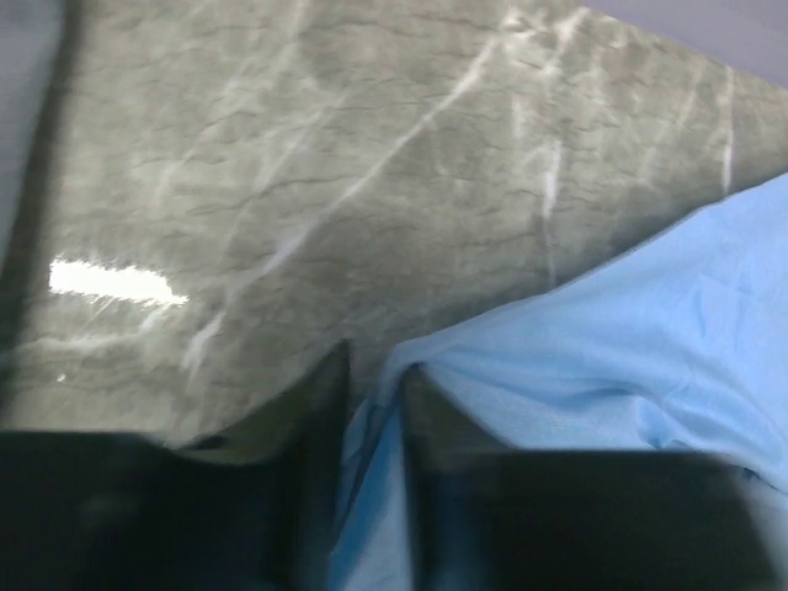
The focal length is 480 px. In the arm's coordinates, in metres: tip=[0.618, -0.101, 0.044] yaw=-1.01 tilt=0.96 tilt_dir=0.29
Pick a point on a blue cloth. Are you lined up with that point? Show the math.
Blue cloth: pixel (658, 351)
Where the gripper would land if lowered vertically: (355, 350)
Offset right in the picture ≈ 0.118 m
Offset up in the picture ≈ -0.001 m
Picture right, in the arm's axes = (cos(yaw), sin(yaw)) = (cos(-1.01), sin(-1.01)) = (0.532, -0.847)
Picture up, in the arm's axes = (-sin(yaw), cos(yaw)) = (0.847, 0.532)
Move = offset right × picture right + offset up × picture up = 0.118 × (0.532, -0.847) + (-0.001) × (0.847, 0.532) = (0.062, -0.100) m
Goal = tip + move = (0.618, -0.101) + (0.062, -0.100) = (0.680, -0.201) m
Length of the move = √(0.062² + (-0.100)²) = 0.118 m
Lined up (within 0.02 m)? 0.118 ≥ 0.02, so no
